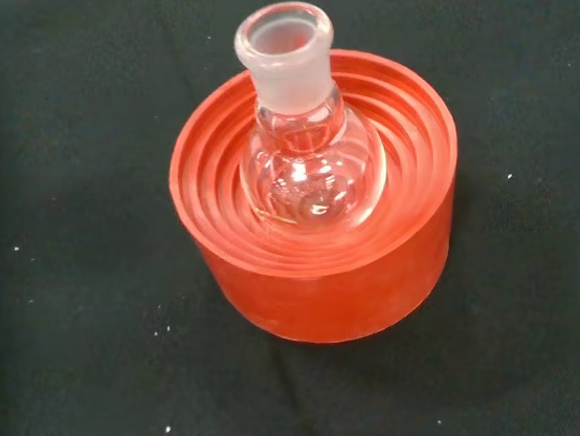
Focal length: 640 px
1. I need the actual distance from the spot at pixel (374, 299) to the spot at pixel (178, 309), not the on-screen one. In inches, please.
3.1 inches
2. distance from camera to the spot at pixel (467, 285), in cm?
22.6 centimetres
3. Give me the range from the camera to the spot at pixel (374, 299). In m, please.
0.203 metres
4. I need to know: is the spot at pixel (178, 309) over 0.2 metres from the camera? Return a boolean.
True
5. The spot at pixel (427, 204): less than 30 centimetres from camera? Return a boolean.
True
